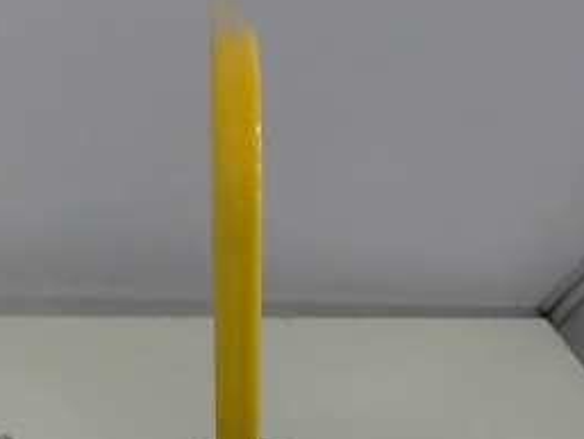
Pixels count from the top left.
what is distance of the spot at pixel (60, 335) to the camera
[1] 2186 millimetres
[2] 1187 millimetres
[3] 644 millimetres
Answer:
[3] 644 millimetres
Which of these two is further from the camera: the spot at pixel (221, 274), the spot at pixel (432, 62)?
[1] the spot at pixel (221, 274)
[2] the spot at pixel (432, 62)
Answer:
[2] the spot at pixel (432, 62)
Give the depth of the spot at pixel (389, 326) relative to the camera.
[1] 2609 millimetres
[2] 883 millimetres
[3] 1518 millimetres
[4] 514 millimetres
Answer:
[2] 883 millimetres
